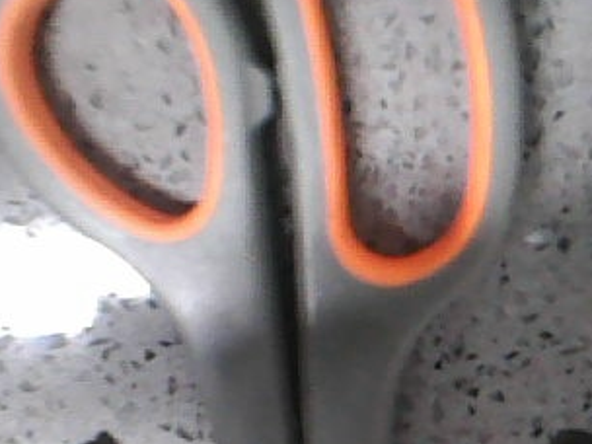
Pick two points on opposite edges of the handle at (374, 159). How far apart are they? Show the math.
True span ≈ 3.3 cm
Endpoints: (293, 169), (519, 143)
Span in pixels = √((519 - 293)² + (169 - 143)²) = 227 px
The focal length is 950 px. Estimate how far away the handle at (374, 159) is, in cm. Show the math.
Distance = focal length · true span / span in pixels = 950 · 3.3 / 227 = 13.8 cm
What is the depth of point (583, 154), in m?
0.146
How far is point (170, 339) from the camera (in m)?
0.154
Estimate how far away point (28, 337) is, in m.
0.155
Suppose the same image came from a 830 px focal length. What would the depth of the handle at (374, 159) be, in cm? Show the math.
Distance = focal length · true span / span in pixels = 830 · 3.3 / 227 = 12.1 cm
